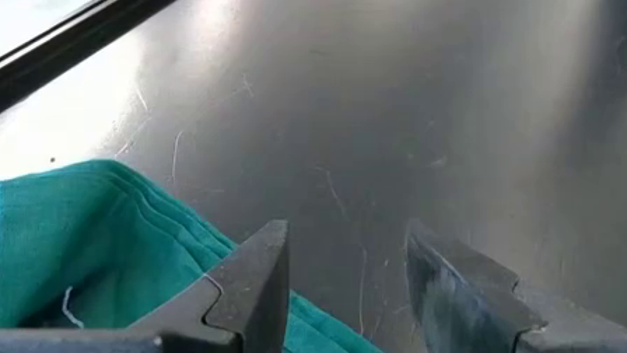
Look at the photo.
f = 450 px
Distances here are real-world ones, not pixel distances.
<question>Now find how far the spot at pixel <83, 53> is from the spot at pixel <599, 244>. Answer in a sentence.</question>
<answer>I get 38.9cm.</answer>
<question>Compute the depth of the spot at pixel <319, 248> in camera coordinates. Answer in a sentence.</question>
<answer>That's 24.4cm.</answer>
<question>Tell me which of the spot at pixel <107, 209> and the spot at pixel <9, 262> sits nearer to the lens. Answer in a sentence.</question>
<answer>I'd say the spot at pixel <9, 262>.</answer>
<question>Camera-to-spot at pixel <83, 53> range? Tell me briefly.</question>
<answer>Looks like 36.8cm.</answer>
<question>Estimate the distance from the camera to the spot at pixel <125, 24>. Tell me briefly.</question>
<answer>Estimated at 39.4cm.</answer>
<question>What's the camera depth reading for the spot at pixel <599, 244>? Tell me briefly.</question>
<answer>Close to 23.9cm.</answer>
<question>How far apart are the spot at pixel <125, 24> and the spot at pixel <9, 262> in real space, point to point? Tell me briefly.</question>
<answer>Straight line: 27.1cm.</answer>
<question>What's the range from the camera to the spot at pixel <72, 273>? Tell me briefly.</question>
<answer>Looks like 21.5cm.</answer>
